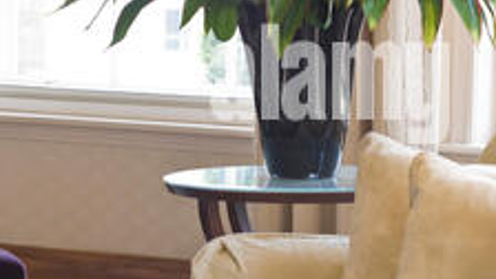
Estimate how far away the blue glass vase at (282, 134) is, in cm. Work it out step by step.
Edge pixels: (306, 28), (306, 179)
Actual size ~ 32.6 cm
Size in the image = 179 - 28 = 151 px
Focal length ~ 1570 px
Depth = focal length * actual size / size in the image = 1570 * 32.6 / 151 = 339.0 cm
